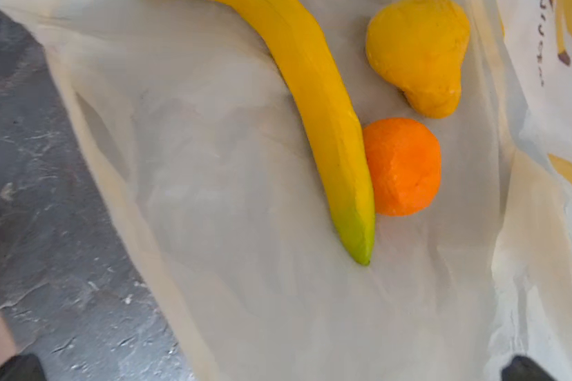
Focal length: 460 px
(1) Would someone who claims the orange seen at (404, 154) lies right of the image centre be mistaken?
Solution: no
(2) After a quarter turn to the right, which edge would the orange seen at (404, 154) be closer to, the top or bottom?
Solution: bottom
